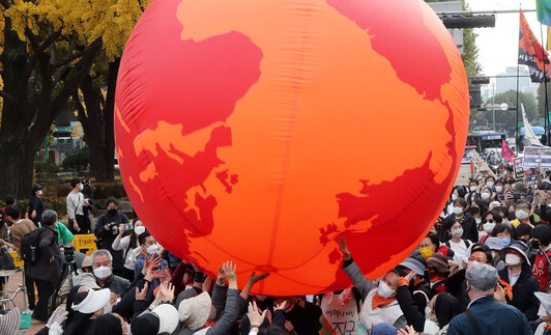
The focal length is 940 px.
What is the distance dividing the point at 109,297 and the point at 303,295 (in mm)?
1316

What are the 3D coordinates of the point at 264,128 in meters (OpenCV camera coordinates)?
(-0.06, -0.22, 5.44)

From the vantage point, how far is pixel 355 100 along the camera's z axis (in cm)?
555

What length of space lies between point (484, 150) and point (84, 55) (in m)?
52.4

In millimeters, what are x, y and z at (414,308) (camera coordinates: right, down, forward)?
(994, 1005, 6661)

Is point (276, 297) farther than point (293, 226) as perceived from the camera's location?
Yes

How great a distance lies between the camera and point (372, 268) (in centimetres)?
621

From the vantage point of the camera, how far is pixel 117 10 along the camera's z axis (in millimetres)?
20408

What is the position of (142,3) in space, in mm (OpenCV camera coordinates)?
(-2843, -3504, 20686)

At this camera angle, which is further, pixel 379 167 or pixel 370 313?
pixel 370 313

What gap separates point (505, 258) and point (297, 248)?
129 inches

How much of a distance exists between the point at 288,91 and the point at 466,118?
175cm

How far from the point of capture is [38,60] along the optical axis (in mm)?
24315

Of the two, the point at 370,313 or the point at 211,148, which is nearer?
the point at 211,148

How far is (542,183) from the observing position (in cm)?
1993

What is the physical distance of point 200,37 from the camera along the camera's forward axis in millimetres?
5778

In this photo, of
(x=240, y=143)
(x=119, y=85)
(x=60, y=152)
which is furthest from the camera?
(x=60, y=152)

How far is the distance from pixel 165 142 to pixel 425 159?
161 cm

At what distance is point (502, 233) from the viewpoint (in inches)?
419

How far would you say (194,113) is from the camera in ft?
18.4

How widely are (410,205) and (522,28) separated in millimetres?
30915

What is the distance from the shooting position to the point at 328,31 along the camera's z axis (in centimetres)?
570

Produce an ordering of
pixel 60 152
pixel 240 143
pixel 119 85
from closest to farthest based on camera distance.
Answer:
pixel 240 143
pixel 119 85
pixel 60 152
